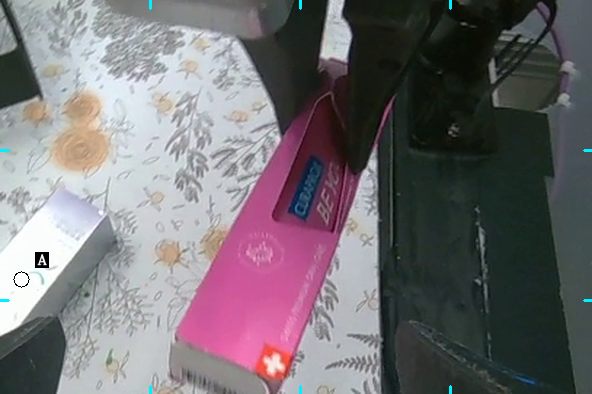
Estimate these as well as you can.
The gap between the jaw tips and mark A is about 10 inches.
